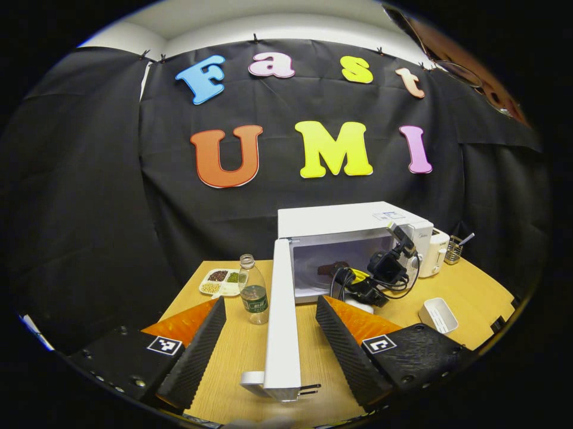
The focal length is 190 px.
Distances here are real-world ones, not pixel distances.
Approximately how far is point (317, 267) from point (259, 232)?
0.296 m

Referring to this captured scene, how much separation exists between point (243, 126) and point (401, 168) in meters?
0.756

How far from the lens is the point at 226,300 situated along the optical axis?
49.2 cm

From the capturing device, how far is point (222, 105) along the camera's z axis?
67.4 centimetres

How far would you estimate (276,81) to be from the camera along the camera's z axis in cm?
67.1

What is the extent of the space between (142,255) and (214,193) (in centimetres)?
44.6

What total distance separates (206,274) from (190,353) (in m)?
0.646

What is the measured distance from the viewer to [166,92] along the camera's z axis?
0.601 m

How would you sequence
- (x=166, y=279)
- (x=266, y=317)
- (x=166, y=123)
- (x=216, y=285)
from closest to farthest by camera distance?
1. (x=266, y=317)
2. (x=216, y=285)
3. (x=166, y=123)
4. (x=166, y=279)

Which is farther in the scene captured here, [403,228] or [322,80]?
[322,80]

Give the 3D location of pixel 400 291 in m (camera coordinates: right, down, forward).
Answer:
(0.346, 0.257, 0.452)

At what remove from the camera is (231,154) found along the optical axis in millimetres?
722

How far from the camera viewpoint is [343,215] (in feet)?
1.678

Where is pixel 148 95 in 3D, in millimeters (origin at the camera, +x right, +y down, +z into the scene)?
(-674, -696, 576)

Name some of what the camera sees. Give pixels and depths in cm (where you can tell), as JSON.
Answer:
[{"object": "small tray", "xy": [219, 283], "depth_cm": 55.3}, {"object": "bench", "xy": [312, 357], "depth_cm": 28.6}, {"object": "clear bottle", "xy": [253, 292]}, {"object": "microwave", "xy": [339, 219], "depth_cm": 47.7}, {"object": "box", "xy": [437, 314]}, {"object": "open door", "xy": [281, 322], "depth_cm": 15.6}]

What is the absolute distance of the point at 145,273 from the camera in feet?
2.047

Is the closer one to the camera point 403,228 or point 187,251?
point 403,228

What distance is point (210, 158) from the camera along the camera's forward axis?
2.325 ft
